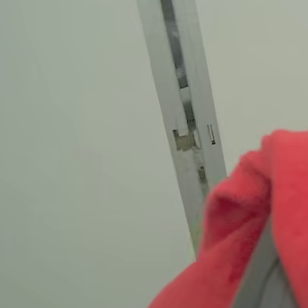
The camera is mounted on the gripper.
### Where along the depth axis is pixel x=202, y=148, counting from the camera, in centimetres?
~75.2 cm.

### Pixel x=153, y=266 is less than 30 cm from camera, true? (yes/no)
No.

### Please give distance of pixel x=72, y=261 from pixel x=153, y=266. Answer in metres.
~0.127 m.

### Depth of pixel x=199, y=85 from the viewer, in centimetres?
~72.3 cm.

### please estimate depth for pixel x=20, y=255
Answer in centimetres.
~80.0 cm.

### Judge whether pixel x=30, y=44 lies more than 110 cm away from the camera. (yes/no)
No.

